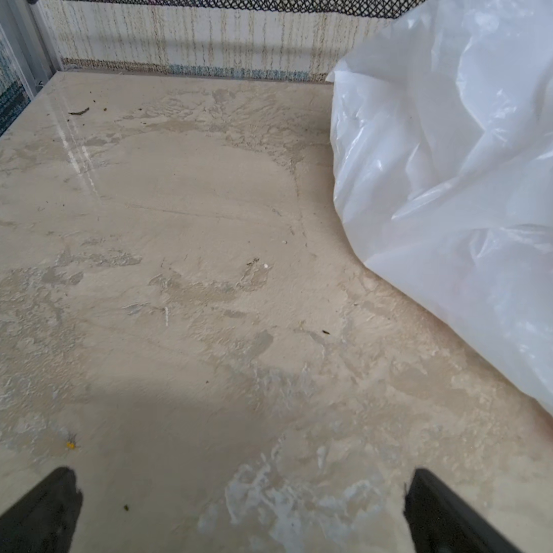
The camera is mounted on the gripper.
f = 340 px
Left or right of the claw is the translucent white plastic bag @ column 537, row 183?
Options: right | left
right

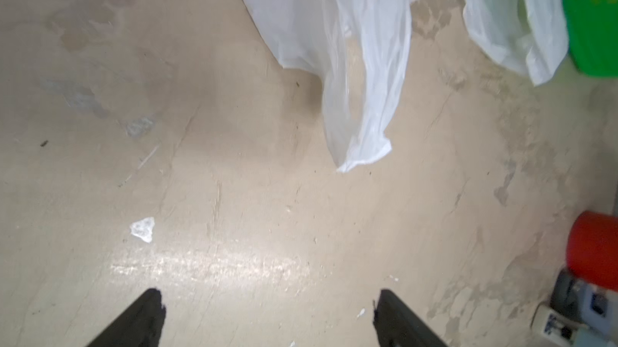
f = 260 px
Left or right of the claw is the small white scrap @ column 143, row 230?
Options: left | right
left

